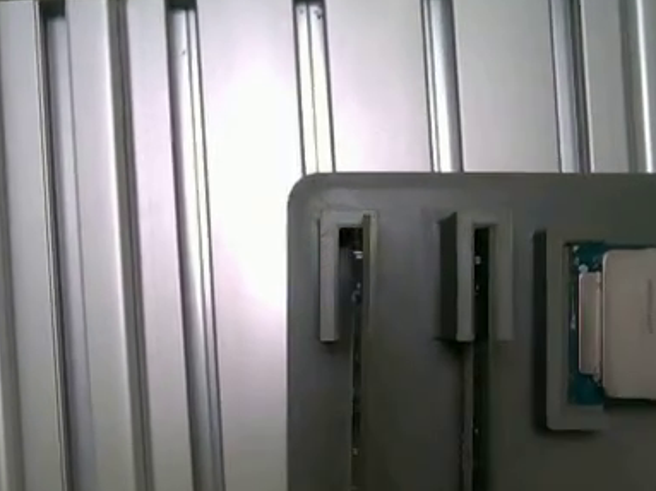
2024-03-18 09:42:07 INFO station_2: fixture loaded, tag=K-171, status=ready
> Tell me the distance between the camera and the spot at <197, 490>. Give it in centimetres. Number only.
20.1
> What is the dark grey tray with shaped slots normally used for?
It is used to hold parts in place in fitted slots.
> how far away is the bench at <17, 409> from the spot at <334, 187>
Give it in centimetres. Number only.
11.9
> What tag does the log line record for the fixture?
The log line records the tag K-171.
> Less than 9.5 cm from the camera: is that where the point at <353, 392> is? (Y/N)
N
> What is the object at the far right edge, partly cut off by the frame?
It looks like a computer processor, with a metal cover on a blue-green circuit board.
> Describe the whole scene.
A dark grey tray with raised slot holders sits on a silvery metal surface with long parallel grooves. A flat metal-topped component with a blue-green circuit board sits in one of its recesses. Bright light reflects off the metal surface.
